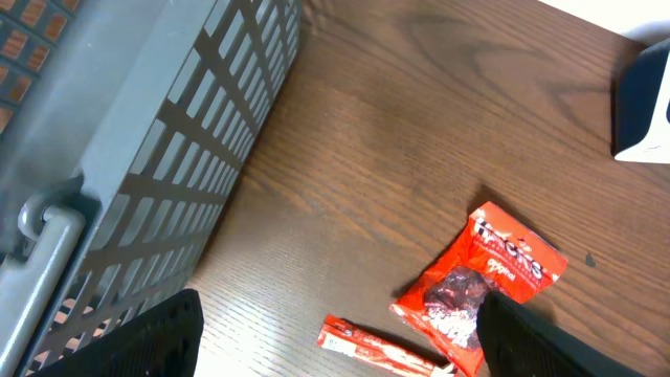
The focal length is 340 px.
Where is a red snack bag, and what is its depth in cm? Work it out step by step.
Pixel: (498, 258)
Edge pixels: (431, 342), (528, 231)
Size in pixels = sqrt((528 - 431)^2 + (342 - 231)^2) = 147 px
Physical size: about 15.4 cm
Distance from the camera = focal length * physical size / size in pixels = 340 * 15.4 / 147 = 35.6 cm
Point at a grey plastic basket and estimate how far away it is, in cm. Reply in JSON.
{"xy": [140, 115], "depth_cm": 11.9}
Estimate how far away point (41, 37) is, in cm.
34.0
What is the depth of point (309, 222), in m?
0.379
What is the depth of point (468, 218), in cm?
38.3
